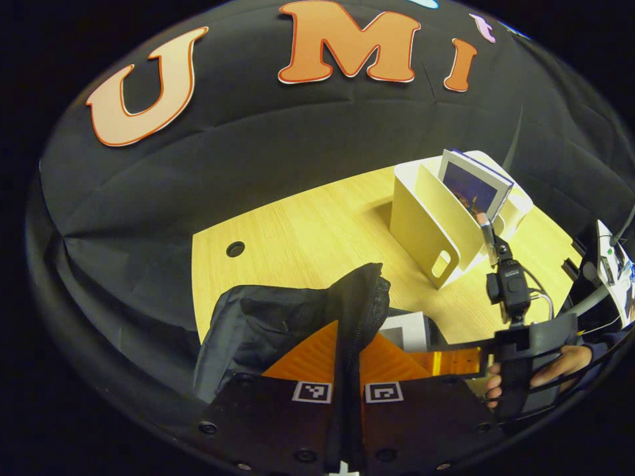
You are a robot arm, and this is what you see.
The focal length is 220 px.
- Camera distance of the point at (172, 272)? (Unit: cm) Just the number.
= 66.6
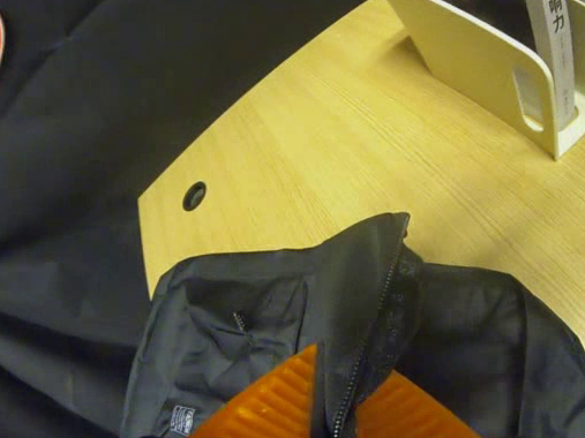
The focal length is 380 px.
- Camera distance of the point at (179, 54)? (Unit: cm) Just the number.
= 51.1
